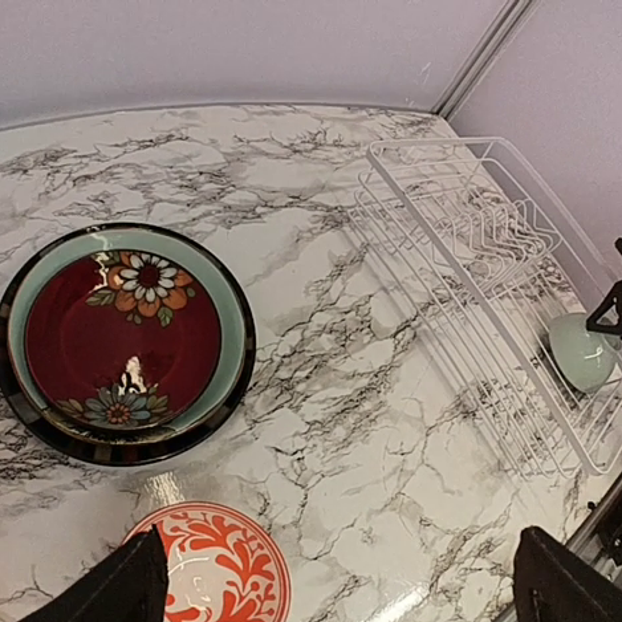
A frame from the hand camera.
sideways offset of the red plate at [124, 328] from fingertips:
Left by 6.7 inches.
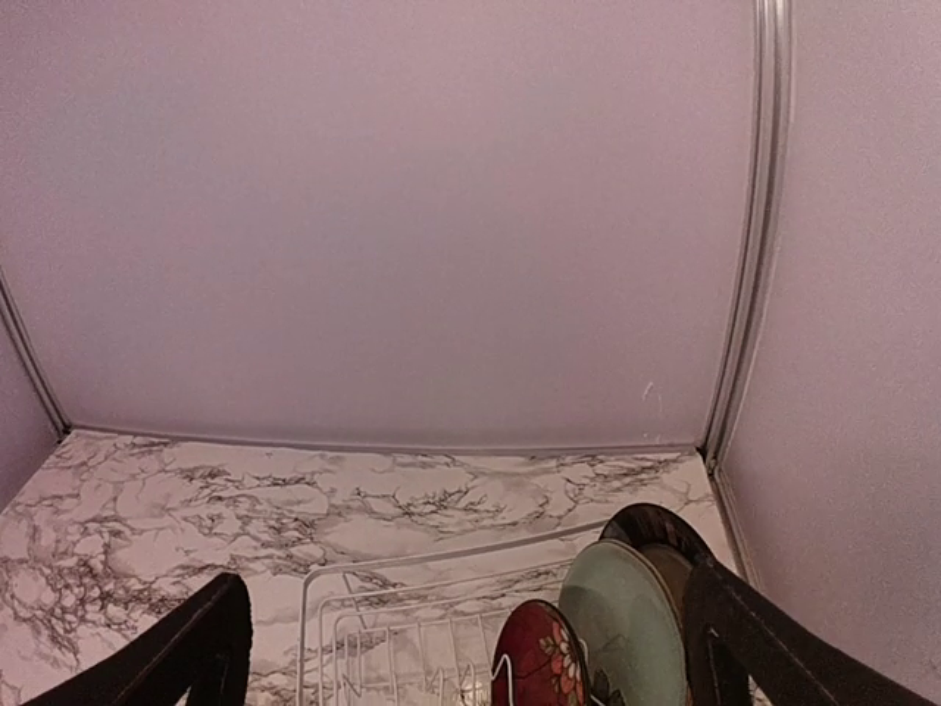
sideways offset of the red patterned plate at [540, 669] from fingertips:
Right by 2.5 inches.
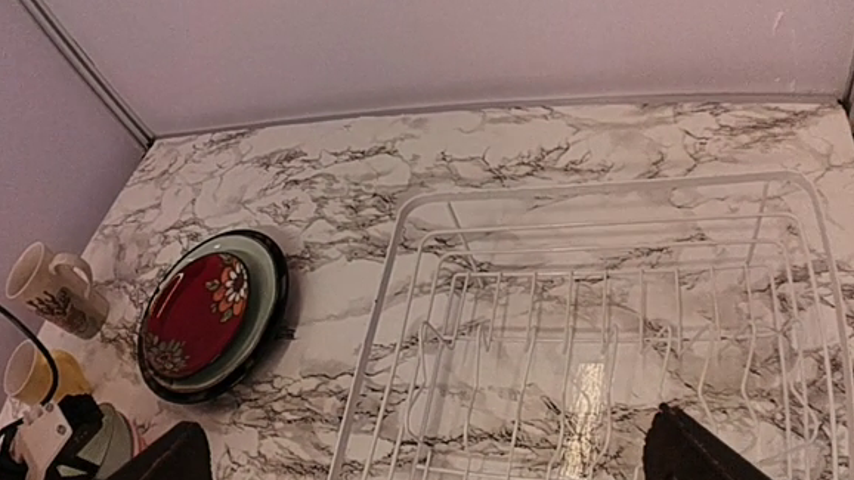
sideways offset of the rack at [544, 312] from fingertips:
Right by 4.2 inches.
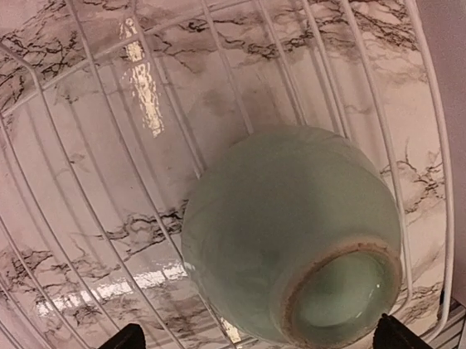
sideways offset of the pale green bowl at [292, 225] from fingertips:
Right by 0.5 inches.
